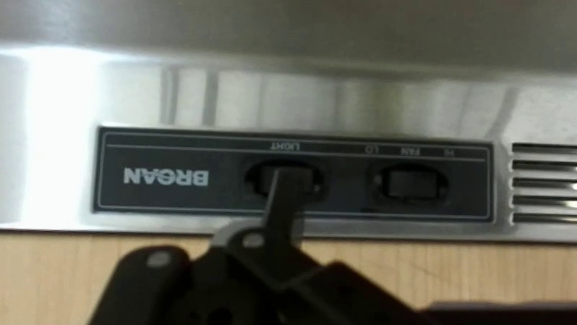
Input: Say the depth of the black control strip at (351,184). Measure in centimeters. A rough figure will do. Reply in plain English.
Output: The depth is 19 cm.
Input: What's the distance from my viewpoint to the fan switch at (412,185), in centimeters? A rough figure will do. Reply in plain English.
Output: The camera is 19 cm from the fan switch at (412,185).
Input: From the camera's point of view, is the spot at pixel (253,77) more than 40 cm away? Write 1 for yes and 0 for no.
Output: 0
Input: How far into the scene is the spot at pixel (145,195), counting from the camera, in centimeters? A rough figure will do. Reply in plain English.
Output: Maybe 20 cm.
Input: distance from camera to the spot at pixel (31,162), in centimeters? A rough figure will do. Reply in plain English.
Output: Maybe 20 cm.
Input: camera to the spot at pixel (60,289) distance pls
Measure in centimeters. A rough figure will do. Reply in plain English.
Output: That's 20 cm.
